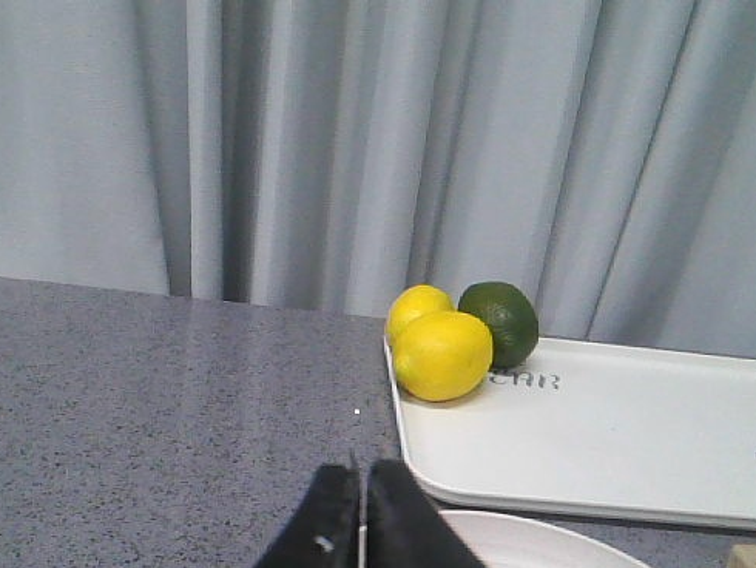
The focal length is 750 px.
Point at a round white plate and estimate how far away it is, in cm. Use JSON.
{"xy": [536, 556], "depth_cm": 37.3}
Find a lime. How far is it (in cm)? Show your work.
Pixel: (505, 309)
Edges: (480, 283), (525, 356)
Apparent span = sqrt((525 - 480)^2 + (356 - 283)^2) = 86 px
Physical span ≈ 7.2 cm
Distance from the camera = focal length * physical span / apparent span = 750 * 7.2 / 86 = 62.8 cm
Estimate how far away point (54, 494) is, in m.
0.404
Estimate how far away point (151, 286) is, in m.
0.714
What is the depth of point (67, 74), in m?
0.636
